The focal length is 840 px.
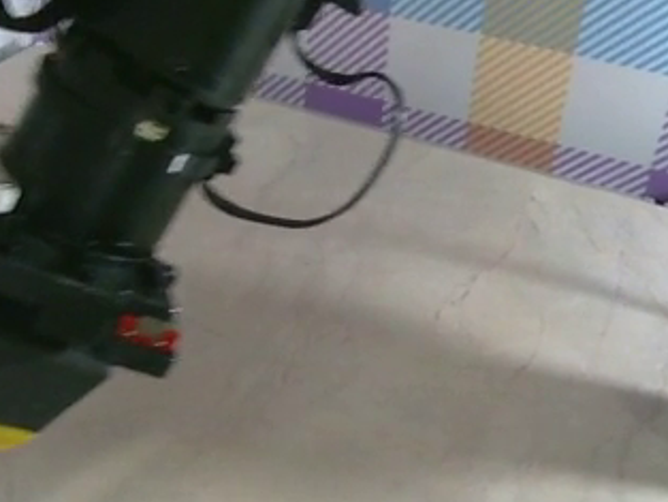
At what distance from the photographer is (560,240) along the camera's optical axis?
0.630 meters

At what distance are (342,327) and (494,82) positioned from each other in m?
0.338

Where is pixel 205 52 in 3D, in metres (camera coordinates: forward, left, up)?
(0.231, 0.035, 0.055)

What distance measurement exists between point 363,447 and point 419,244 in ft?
0.646

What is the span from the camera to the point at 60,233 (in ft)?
0.808

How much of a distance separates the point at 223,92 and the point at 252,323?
0.321m

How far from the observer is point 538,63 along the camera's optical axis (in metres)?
0.744

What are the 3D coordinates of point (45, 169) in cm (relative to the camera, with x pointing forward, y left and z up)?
(24.1, 8.2, 2.3)

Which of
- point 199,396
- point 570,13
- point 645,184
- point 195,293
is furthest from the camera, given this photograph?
point 645,184

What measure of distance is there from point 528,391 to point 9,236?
13.85 inches

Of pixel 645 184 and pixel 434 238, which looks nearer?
pixel 434 238

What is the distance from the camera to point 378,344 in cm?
53.5

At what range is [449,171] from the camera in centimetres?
70.6

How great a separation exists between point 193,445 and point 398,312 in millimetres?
166

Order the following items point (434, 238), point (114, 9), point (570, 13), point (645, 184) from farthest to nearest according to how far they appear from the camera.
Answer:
point (645, 184), point (570, 13), point (434, 238), point (114, 9)

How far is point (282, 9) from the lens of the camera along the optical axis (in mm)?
234

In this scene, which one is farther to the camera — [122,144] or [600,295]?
[600,295]

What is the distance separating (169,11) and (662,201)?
63.5 centimetres

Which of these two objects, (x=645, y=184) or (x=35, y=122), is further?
(x=645, y=184)

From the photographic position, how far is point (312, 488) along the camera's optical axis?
447 mm

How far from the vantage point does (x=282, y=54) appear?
2.827 ft

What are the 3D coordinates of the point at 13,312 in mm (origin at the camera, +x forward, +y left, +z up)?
(262, 99, -19)

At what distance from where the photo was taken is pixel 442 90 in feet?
2.626
